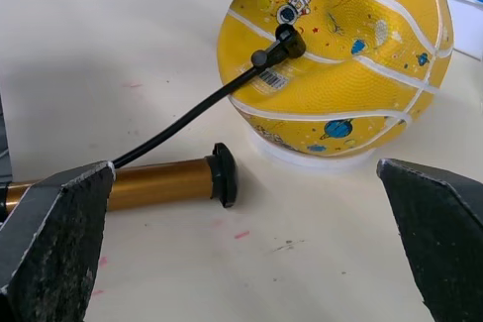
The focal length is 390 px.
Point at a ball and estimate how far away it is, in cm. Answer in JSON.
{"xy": [364, 2], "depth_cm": 23.2}
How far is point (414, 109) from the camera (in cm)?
24.6
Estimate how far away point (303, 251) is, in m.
0.249
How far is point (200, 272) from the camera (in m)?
0.236
